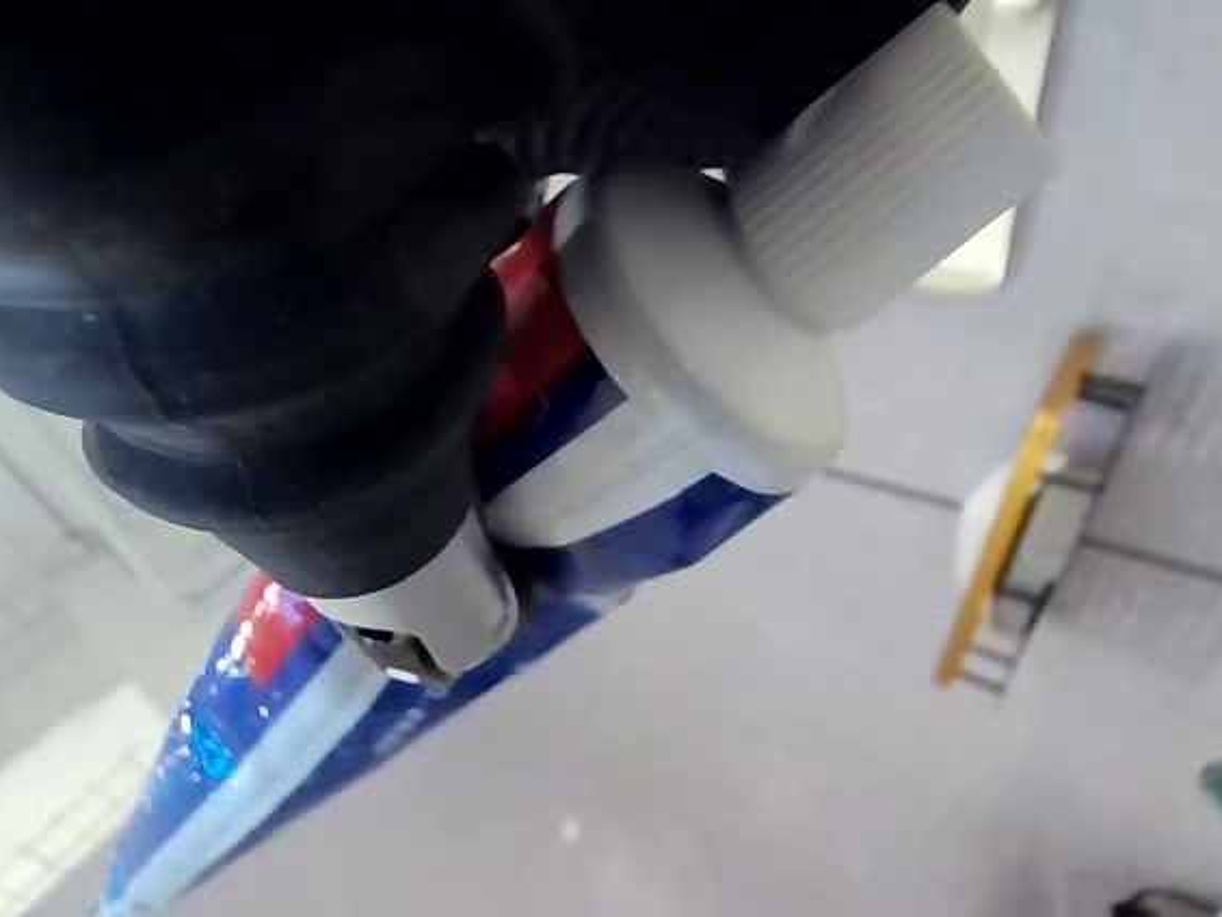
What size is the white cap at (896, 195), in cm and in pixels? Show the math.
Physical size ≈ 2.3 cm
Opposite edges: (820, 100), (944, 256)
Size in the image = √((944 − 820)² + (256 − 100)²) = 199 px
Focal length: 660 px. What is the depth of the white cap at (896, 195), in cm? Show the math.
Distance = focal length × physical size ÷ size in the image = 660 × 2.3 ÷ 199 = 7.6 cm
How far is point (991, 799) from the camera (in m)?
0.817
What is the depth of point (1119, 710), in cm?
62.4
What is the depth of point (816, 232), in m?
0.073
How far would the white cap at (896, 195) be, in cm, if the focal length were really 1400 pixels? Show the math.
Distance = focal length × physical size ÷ size in the image = 1400 × 2.3 ÷ 199 = 16.2 cm
